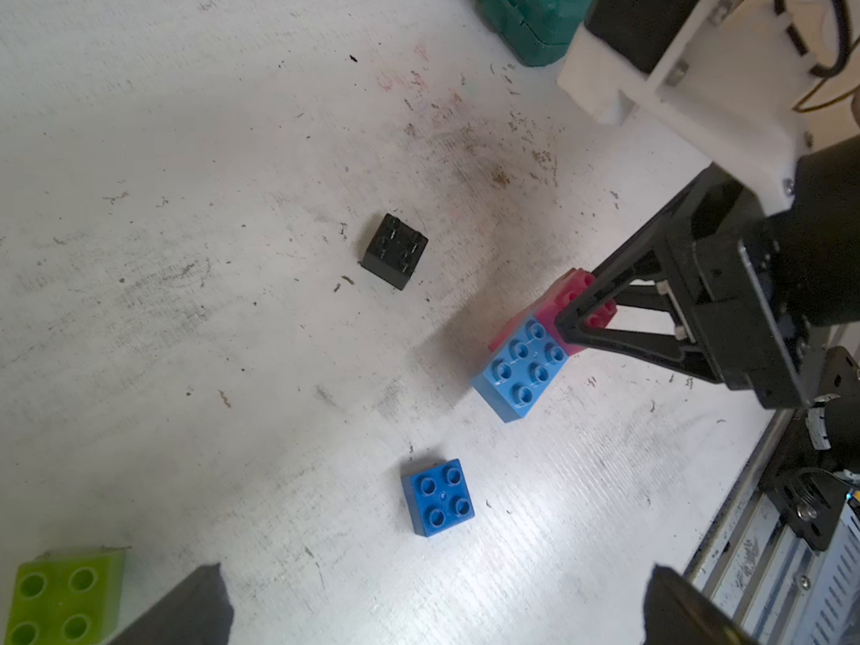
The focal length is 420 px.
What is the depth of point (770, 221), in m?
0.147
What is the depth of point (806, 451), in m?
0.353
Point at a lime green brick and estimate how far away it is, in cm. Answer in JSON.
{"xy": [61, 601], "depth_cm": 16.7}
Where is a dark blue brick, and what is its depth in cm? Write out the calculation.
Pixel: (438, 496)
Opposite edges: (409, 509), (468, 489)
Span in the image = √((468 − 409)² + (509 − 489)²) = 62 px
Real span ≈ 3.5 cm
Depth = focal length × real span ÷ span in the image = 420 × 3.5 ÷ 62 = 23.7 cm
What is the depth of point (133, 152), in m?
0.243
